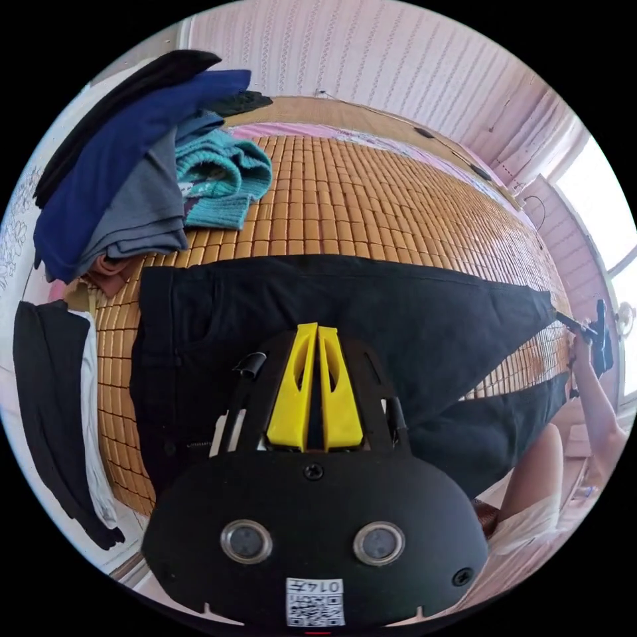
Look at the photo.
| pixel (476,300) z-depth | 25.0 centimetres. |
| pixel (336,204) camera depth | 27.4 centimetres. |
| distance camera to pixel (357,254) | 24.8 centimetres. |
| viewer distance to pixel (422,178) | 37.0 centimetres. |
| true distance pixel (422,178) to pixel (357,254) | 39.5 centimetres. |
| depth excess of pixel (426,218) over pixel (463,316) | 7.5 centimetres. |
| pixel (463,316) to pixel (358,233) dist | 20.2 centimetres. |
